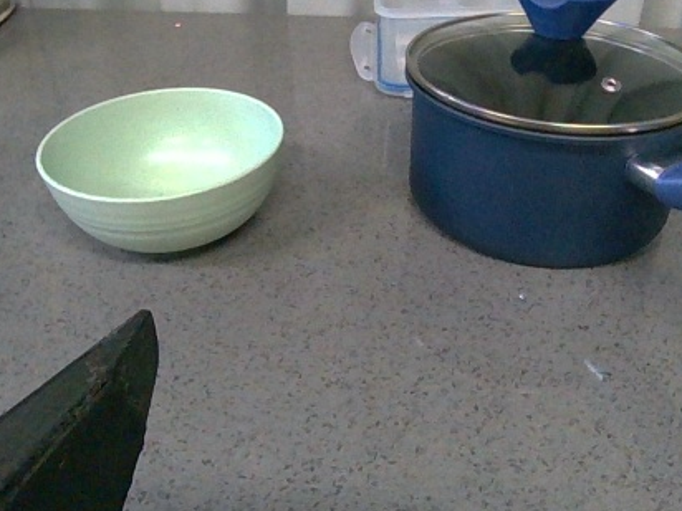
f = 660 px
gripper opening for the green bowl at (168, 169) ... 12 cm
